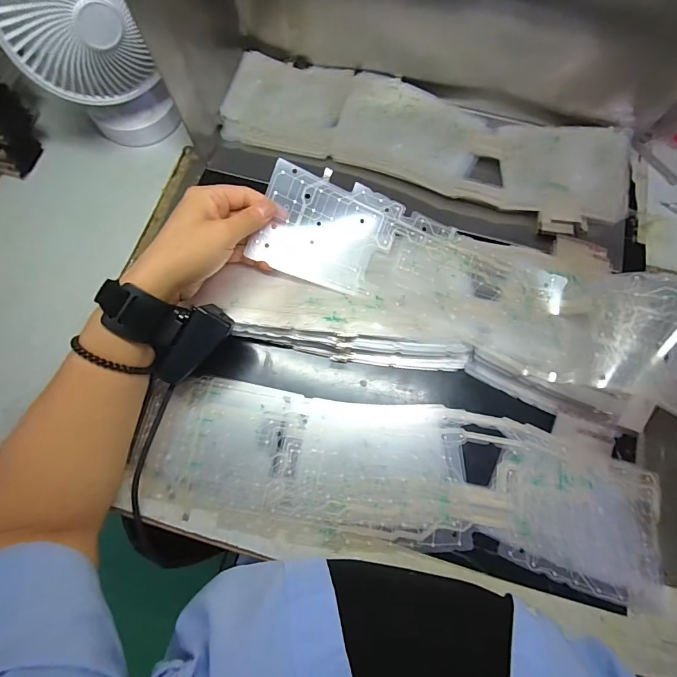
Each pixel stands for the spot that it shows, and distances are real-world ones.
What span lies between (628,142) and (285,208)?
39.7 centimetres

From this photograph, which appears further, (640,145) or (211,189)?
(640,145)

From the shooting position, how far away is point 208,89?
15.45 inches

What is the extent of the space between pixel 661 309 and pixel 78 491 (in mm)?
468

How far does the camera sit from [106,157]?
43.5 cm

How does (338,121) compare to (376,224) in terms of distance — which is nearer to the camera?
(376,224)

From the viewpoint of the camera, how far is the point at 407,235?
0.355m

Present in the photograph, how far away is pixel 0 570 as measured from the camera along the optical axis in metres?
0.219

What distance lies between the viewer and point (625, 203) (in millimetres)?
408

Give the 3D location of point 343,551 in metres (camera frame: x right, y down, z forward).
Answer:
(0.004, 0.180, 0.313)

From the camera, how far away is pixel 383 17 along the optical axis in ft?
1.278

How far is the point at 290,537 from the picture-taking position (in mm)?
316

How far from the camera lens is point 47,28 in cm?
29.9

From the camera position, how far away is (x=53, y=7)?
291mm

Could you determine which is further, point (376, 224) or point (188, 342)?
point (376, 224)

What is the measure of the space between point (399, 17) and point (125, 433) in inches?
19.14

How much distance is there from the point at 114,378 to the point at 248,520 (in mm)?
161

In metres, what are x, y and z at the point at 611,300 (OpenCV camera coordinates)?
(0.224, -0.031, 0.304)

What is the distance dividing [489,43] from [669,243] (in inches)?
11.49

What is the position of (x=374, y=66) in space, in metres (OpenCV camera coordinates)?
(0.042, -0.318, 0.433)

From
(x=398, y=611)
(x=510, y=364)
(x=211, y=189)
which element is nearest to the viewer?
(x=211, y=189)

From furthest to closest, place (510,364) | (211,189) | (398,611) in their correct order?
(398,611)
(510,364)
(211,189)

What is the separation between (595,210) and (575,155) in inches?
2.81
